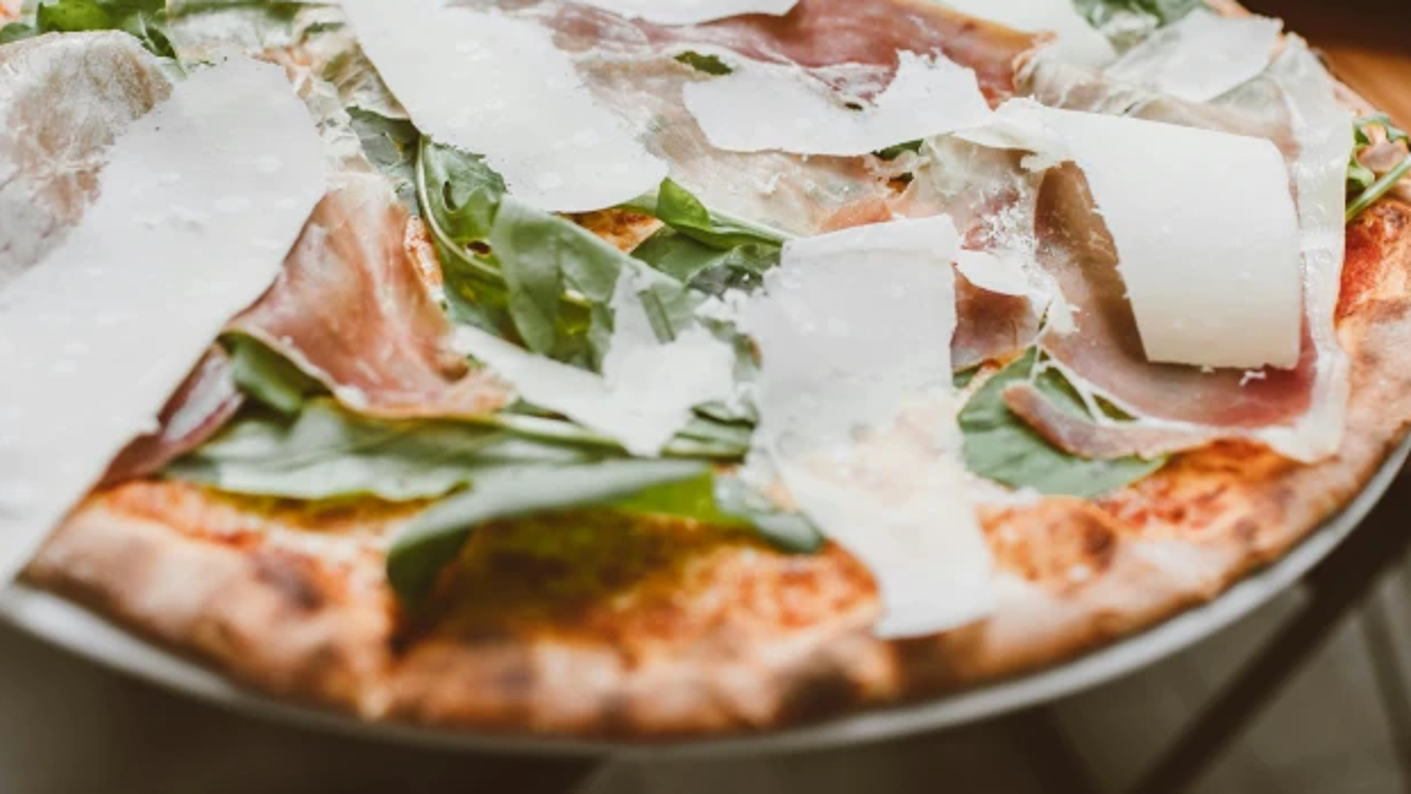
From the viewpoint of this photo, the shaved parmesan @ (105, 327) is 34.3 cm away.
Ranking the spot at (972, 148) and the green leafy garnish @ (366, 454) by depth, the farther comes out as the spot at (972, 148).
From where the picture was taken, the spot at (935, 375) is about 36.8 cm away.
